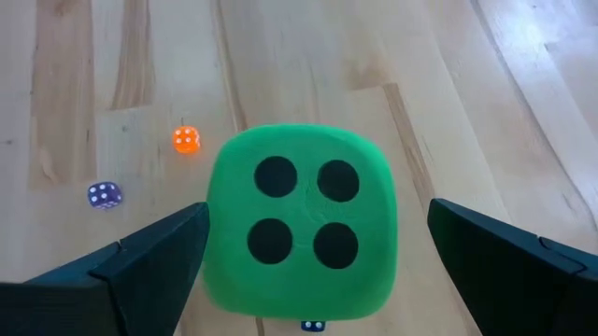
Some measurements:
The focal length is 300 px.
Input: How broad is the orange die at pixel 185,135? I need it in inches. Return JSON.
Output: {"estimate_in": 0.6}
